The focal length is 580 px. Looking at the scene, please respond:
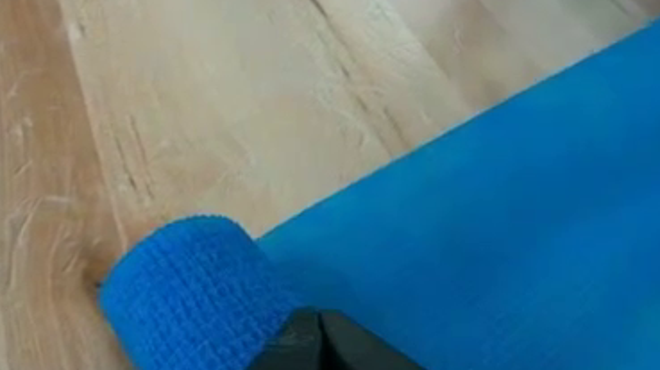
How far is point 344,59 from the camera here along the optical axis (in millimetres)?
172

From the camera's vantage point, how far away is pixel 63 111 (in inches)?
5.24

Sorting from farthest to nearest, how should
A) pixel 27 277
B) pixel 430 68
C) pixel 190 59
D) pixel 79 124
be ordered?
pixel 430 68 → pixel 190 59 → pixel 79 124 → pixel 27 277

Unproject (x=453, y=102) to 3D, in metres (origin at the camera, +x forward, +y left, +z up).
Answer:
(0.174, -0.034, 0.023)

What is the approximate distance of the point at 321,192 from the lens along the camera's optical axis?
14.0 cm

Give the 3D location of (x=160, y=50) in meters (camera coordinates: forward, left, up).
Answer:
(0.154, 0.046, 0.036)

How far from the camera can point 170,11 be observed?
164 mm

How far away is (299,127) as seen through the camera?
5.95 inches

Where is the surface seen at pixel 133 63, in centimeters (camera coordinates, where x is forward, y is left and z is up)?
(14.9, 5.1, 3.2)

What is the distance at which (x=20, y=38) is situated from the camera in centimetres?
14.3

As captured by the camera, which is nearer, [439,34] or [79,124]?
[79,124]

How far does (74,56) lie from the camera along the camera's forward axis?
0.145 metres

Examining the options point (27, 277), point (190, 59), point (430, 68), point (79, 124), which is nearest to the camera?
point (27, 277)

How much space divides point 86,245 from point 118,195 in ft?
0.048

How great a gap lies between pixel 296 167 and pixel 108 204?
46mm

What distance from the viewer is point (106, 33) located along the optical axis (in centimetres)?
15.3

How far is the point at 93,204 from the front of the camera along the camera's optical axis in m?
0.120

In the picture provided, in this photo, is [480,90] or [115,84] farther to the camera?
[480,90]

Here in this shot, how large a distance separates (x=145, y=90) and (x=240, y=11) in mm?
44

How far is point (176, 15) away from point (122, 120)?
0.043 m

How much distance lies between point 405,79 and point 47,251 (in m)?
0.110
